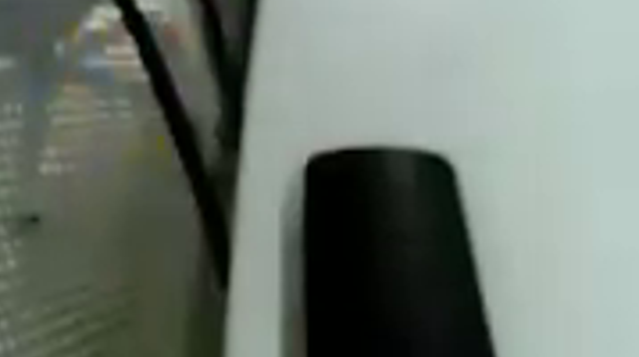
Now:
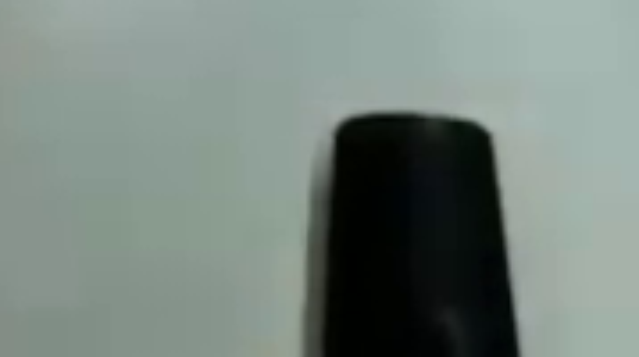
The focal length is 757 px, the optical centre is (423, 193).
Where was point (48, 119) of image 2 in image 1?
[459, 127]
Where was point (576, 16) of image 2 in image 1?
out of view
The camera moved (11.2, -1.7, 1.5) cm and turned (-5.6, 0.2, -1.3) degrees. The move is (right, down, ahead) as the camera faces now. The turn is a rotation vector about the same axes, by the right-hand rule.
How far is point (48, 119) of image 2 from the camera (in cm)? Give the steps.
Match in image 1: (459, 127)
Lens distortion: too large to triangulate
Depth by eye ≈ 18.8 cm
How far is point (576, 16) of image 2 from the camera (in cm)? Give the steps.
Match in image 1: out of view, so can't triangulate
Depth by eye ≈ 22.1 cm
